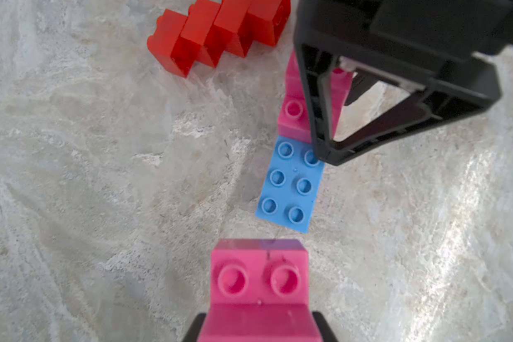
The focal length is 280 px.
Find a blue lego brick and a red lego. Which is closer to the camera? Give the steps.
Blue lego brick: at (285, 206), depth ≈ 16.2 cm
Red lego: at (200, 33), depth ≈ 19.7 cm
Depths: 16.2 < 19.7
Answer: blue lego brick
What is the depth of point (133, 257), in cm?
21.0
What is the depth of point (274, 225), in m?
0.200
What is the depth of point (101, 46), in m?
0.243
